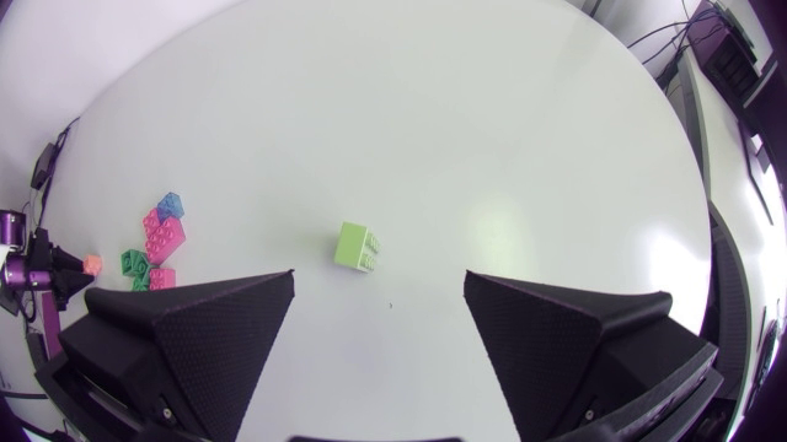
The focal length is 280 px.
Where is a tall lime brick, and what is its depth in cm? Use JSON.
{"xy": [357, 246], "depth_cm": 19.8}
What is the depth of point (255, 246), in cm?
27.1
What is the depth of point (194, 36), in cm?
41.5
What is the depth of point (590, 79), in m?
0.29
